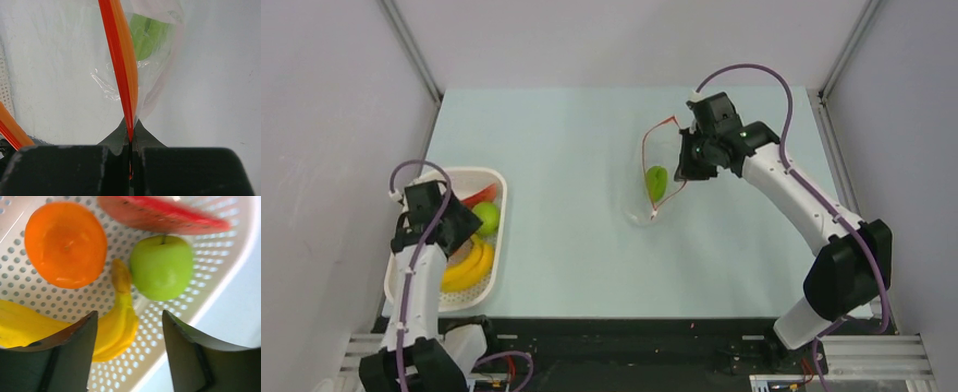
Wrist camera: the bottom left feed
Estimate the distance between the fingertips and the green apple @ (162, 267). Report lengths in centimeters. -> 6.1
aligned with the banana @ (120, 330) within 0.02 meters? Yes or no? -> No
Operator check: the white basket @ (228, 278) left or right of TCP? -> right
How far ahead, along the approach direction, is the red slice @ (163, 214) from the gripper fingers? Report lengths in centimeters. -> 7.0
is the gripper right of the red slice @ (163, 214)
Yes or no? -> No
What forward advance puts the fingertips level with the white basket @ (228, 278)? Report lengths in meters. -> 0.044
